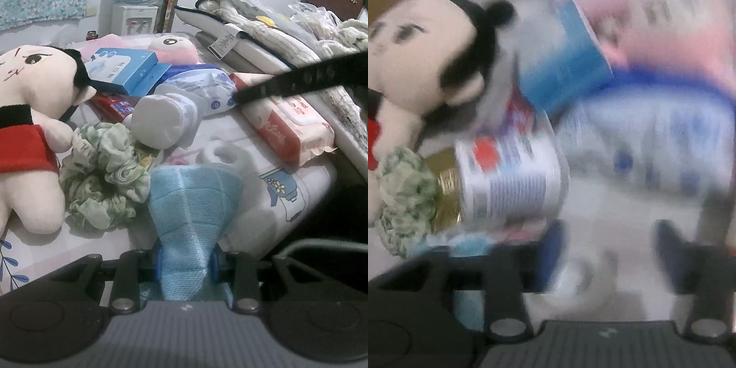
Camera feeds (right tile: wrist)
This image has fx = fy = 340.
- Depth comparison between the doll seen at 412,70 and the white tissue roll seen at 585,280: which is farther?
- the doll
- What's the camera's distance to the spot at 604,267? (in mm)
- 229 mm
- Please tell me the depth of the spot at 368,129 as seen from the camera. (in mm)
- 273 mm
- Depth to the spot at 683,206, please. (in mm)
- 237 mm
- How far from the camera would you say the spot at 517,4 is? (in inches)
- 17.0 in
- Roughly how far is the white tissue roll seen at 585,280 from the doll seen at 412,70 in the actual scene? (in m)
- 0.217 m
